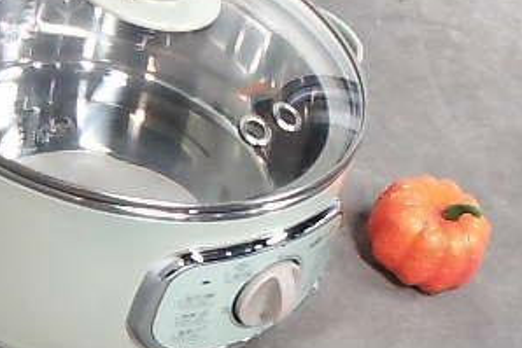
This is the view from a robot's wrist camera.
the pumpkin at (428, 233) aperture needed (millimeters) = 82
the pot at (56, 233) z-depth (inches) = 12.8
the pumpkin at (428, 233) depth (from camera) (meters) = 0.515
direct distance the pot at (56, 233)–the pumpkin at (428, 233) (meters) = 0.261
